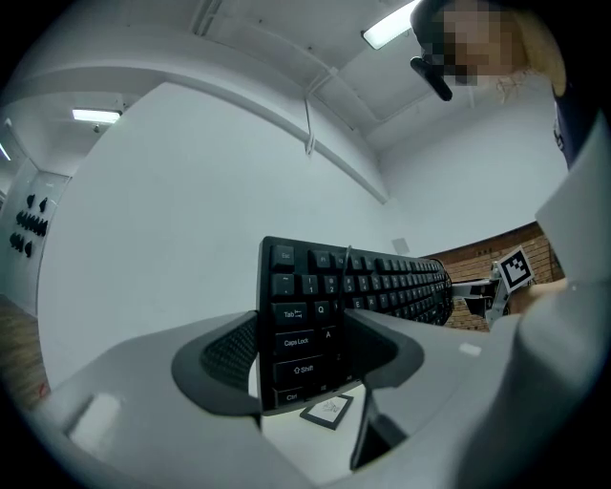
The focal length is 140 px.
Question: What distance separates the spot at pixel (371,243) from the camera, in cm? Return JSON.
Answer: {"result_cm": 117}

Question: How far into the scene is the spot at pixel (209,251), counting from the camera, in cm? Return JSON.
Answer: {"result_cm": 41}

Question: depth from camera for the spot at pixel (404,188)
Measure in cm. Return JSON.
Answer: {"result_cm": 164}

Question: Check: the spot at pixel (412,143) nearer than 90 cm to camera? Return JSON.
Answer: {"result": false}

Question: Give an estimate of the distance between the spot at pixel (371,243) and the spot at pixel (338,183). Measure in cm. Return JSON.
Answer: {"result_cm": 57}

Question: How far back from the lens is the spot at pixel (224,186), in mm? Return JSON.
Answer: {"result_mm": 487}

